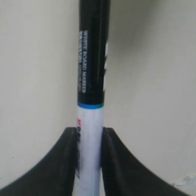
The photo places the spot at (193,143) at a depth of 20.0 cm.
Judging by eye, the marker near (92,74) is 9.1 cm from the camera.
From the lens, the spot at (113,101) is about 17.8 cm away.
From where the picture was taken, the spot at (73,100) is about 17.8 cm away.
The straight-line distance between the spot at (168,93) and the spot at (193,143) is 6.1 cm.
